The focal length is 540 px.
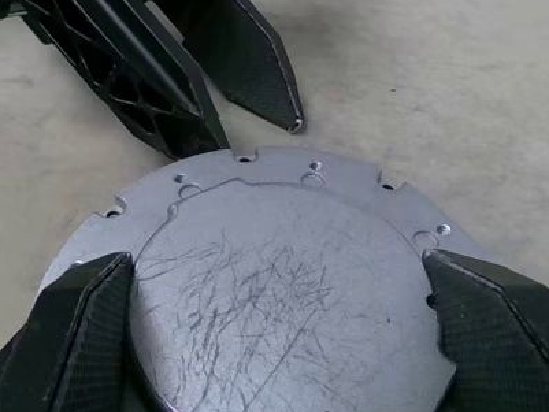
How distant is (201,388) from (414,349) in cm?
3.5

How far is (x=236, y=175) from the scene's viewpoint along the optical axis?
0.117 metres

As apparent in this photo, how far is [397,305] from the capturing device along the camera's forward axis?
9.8 centimetres

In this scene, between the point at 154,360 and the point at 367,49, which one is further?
the point at 367,49

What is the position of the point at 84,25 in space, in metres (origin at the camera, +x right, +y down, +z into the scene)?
(-0.049, -0.046, 0.134)

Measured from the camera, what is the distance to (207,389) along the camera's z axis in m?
0.084

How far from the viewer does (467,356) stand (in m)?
0.086

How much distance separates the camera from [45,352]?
0.207 feet

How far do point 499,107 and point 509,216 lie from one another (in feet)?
0.154

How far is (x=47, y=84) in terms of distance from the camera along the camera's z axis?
17.3 centimetres

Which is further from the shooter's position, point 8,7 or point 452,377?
point 8,7

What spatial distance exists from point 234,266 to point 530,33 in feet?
0.577

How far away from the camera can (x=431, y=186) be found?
0.161m

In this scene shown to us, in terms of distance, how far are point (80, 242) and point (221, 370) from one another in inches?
1.57

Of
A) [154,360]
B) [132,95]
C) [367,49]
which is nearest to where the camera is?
[154,360]

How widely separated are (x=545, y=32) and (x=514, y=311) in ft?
0.595

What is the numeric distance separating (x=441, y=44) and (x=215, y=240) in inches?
5.50

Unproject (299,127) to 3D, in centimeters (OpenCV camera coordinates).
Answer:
(0.7, -2.4, 16.8)

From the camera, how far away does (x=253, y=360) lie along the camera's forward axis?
8.8 centimetres

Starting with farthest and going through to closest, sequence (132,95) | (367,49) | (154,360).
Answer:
(367,49) > (132,95) > (154,360)

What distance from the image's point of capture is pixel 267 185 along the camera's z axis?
0.115 m

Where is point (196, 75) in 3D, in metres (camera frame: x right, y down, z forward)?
(-0.019, -0.032, 0.132)

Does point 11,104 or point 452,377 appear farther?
point 11,104
